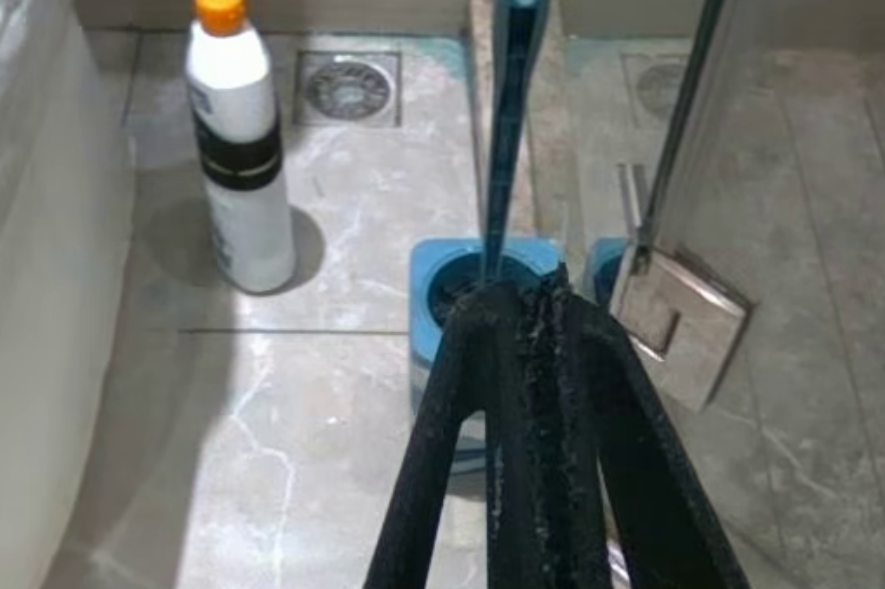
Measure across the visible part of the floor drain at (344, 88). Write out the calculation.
Physical size: about 9.4 cm
Edge pixels: (299, 88), (397, 88)
Size in pixels = 397 - 299 = 98 px
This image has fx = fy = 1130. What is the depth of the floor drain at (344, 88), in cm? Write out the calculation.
Depth = focal length * physical size / size in pixels = 1130 * 9.4 / 98 = 108.4 cm
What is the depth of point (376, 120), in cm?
106.7
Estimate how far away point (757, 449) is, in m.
0.602
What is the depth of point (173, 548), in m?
0.828
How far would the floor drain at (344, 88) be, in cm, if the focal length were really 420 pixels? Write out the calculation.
Depth = focal length * physical size / size in pixels = 420 * 9.4 / 98 = 40.3 cm
